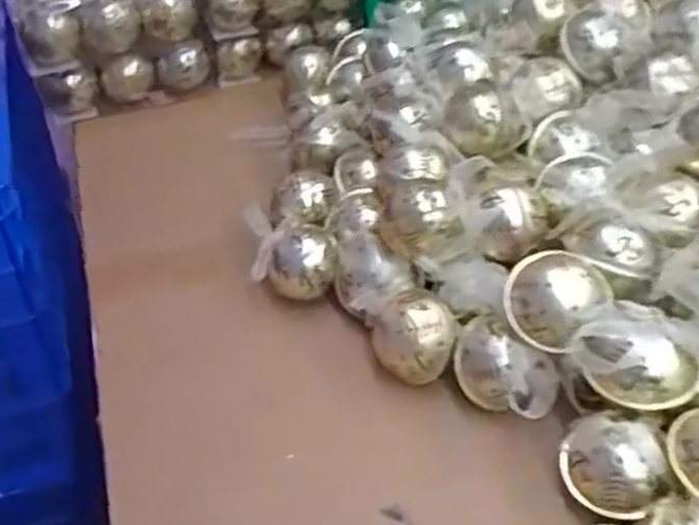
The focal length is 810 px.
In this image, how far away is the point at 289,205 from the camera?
2.033 feet

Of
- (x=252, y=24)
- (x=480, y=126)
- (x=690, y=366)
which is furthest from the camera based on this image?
(x=252, y=24)

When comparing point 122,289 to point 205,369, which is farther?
point 122,289

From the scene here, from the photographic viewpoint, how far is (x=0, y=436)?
839mm

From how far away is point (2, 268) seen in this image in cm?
70.9

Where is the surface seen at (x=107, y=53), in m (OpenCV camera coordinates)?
(-0.231, -0.200, 0.763)

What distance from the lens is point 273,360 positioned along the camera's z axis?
1.833ft

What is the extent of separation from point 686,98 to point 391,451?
1.010ft

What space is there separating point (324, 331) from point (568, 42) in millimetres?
286

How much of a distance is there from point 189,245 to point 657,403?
1.195ft

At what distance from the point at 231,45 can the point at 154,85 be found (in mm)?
90

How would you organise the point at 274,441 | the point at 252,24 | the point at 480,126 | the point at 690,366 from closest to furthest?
the point at 690,366 → the point at 274,441 → the point at 480,126 → the point at 252,24

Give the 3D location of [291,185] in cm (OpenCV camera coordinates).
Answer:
(-4.5, -5.9, 62.3)

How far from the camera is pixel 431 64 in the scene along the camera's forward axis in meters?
0.65

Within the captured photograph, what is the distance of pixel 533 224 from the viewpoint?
1.758 feet

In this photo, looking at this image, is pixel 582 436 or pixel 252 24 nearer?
pixel 582 436

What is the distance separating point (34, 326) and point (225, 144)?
0.843 ft

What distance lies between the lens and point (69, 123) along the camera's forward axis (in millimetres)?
797

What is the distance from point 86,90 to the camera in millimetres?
798

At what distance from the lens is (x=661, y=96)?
568mm

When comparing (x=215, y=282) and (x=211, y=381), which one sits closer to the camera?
(x=211, y=381)

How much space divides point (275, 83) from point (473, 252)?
0.41 metres

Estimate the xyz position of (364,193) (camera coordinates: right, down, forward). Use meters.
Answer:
(0.012, -0.052, 0.611)
